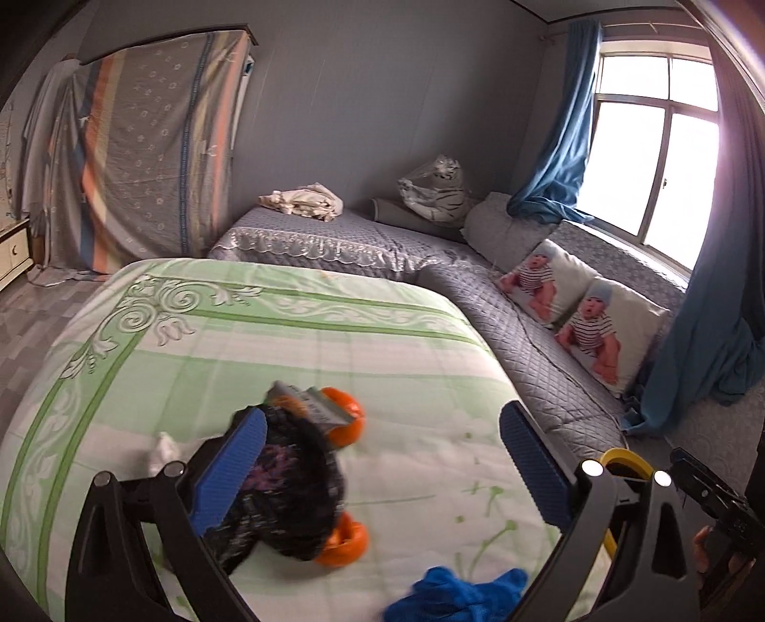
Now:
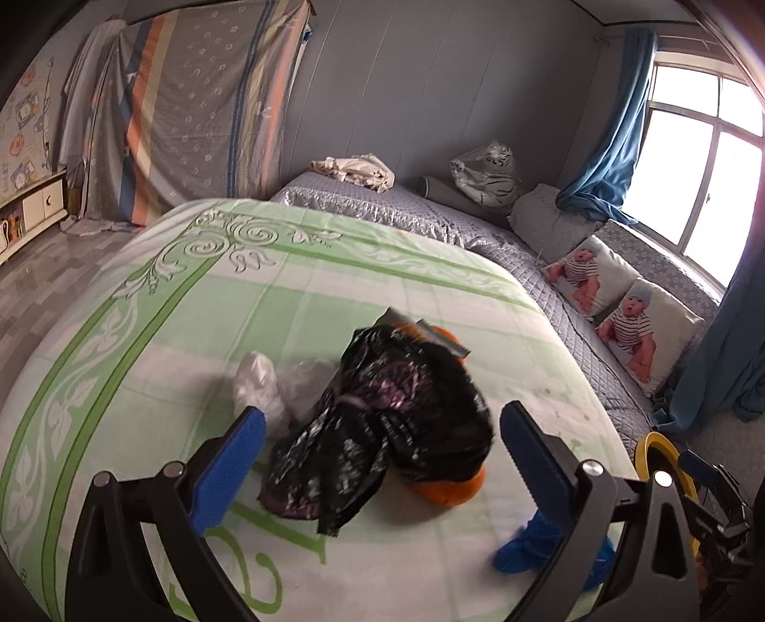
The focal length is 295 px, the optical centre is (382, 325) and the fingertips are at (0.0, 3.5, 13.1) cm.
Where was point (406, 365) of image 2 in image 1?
[272, 448]
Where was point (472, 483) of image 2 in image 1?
[348, 550]
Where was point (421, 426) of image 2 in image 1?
[290, 502]
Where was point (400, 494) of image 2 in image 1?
[280, 557]
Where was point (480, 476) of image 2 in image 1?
[356, 544]
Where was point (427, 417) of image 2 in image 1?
[296, 494]
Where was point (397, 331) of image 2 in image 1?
[274, 410]
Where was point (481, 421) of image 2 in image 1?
[331, 505]
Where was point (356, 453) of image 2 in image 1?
[224, 528]
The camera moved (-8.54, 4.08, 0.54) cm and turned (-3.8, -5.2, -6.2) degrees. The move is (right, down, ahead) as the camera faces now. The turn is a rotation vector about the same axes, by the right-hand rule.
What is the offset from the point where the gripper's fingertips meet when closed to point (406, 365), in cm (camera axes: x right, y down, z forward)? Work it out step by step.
Same point in image 1: (272, 448)
Lens distortion: too large to triangulate
Estimated depth ≈ 19.2 cm
Right of the camera = (x − centre x) × depth ÷ focal length = (406 − 382) × 19.2 ÷ 295 = 1.6 cm
Down from the camera = (y − centre y) × depth ÷ focal length = (365 − 325) × 19.2 ÷ 295 = 2.6 cm
From the fingertips = (right, down, depth) − fingertips = (1.6, 2.6, 19.2) − (0.0, 3.5, 13.1) = (1.6, -0.9, 6.1) cm
Would the fingertips close on that exact spot? no
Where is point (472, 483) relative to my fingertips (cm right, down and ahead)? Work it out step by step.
Same point in image 1: (348, 550)
Lens distortion: too large to triangulate
Estimated depth ≈ 16.9 cm
Right of the camera ≈ 6.0 cm
Down from the camera ≈ 10.5 cm
From the fingertips = (right, down, depth) − fingertips = (6.0, 10.5, 16.9) − (0.0, 3.5, 13.1) = (6.0, 7.0, 3.8) cm
Would the fingertips close on that exact spot? no
